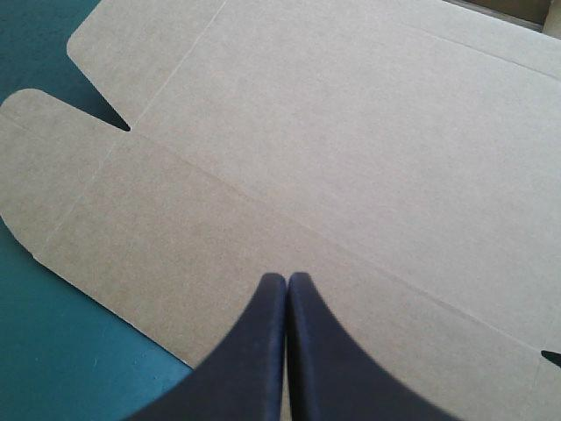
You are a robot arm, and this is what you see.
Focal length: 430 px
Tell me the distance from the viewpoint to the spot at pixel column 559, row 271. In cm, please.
approx. 27 cm

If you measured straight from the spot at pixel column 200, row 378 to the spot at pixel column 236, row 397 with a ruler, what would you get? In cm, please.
approx. 1 cm

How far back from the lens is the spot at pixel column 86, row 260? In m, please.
approx. 0.28 m

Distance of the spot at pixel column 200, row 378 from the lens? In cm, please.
approx. 7 cm

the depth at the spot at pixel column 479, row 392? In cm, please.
approx. 24 cm

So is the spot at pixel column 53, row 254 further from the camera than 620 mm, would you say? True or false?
false

